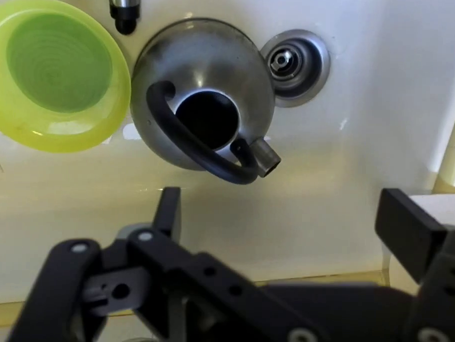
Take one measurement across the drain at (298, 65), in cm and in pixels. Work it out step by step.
Actual span ≈ 10.7 cm
Edges: (289, 31), (309, 101)
Span in the image = √((309 - 289)² + (101 - 31)²) = 73 px
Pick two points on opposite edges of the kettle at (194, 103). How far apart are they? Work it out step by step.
Actual span ≈ 17.6 cm
Edges: (131, 109), (274, 96)
Span in the image = √((274 - 131)² + (109 - 96)²) = 144 px
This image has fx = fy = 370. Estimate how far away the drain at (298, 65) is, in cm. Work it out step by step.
Distance from the camera = focal length × actual span / span in the image = 370 × 10.7 / 73 = 54.2 cm
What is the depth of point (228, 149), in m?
0.43
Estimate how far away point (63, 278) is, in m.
0.09
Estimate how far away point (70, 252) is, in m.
0.10
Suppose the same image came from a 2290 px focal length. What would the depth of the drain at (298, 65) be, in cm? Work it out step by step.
Distance from the camera = focal length × actual span / span in the image = 2290 × 10.7 / 73 = 335.7 cm
